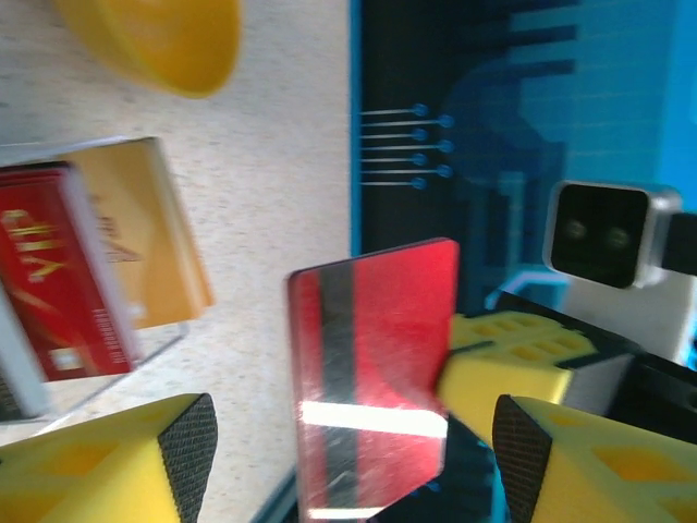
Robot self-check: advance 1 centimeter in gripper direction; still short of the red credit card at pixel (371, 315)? Yes.
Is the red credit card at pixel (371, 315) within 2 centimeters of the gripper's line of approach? Yes.
